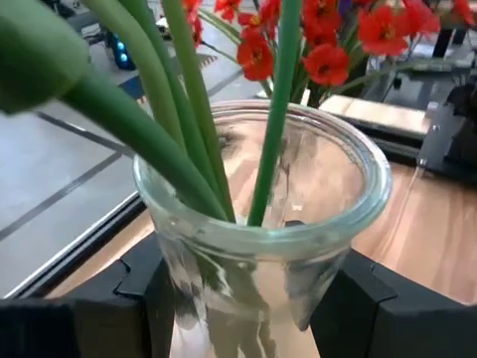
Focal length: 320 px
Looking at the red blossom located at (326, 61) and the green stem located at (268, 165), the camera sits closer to the green stem.
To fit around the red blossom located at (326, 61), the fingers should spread 3.1 centimeters.
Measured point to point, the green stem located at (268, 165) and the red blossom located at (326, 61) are 19.5 centimeters apart.
